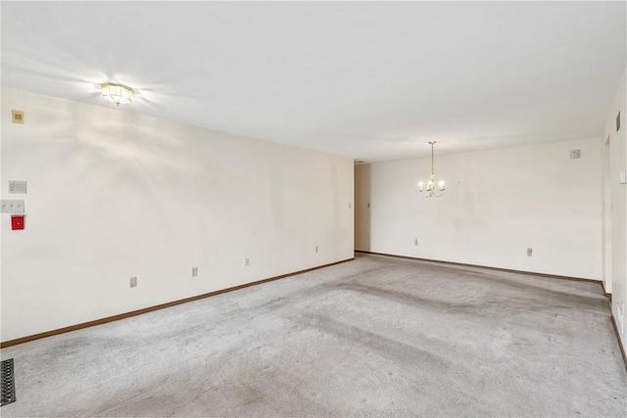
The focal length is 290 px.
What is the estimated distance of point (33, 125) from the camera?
2873 mm

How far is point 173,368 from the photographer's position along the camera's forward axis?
7.79ft

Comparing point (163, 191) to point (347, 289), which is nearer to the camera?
point (163, 191)

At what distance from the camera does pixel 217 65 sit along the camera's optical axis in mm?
2318

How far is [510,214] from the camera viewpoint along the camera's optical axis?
556cm

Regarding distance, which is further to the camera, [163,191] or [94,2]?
[163,191]

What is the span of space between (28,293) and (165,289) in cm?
129

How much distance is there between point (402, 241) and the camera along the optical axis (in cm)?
716

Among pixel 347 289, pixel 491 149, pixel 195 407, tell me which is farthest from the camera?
pixel 491 149

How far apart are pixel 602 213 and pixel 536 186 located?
987 millimetres

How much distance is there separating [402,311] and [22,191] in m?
4.18

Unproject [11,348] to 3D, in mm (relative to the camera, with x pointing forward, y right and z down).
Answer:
(2705, -2775, 1286)

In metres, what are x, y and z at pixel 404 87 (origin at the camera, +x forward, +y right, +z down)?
(2.76, 0.85, -1.14)

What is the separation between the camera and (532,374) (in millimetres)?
2262

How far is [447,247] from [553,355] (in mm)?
4017

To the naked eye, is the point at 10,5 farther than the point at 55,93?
No

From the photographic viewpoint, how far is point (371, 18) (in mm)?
1738

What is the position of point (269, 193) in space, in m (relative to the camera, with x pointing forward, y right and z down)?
(5.05, -0.75, -0.27)

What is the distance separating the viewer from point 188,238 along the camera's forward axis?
4012 mm

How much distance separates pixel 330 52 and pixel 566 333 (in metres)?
3.50

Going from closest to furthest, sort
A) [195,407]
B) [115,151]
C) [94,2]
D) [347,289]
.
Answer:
[94,2], [195,407], [115,151], [347,289]

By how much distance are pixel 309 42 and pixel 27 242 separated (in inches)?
126

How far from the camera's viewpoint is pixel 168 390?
2102 mm
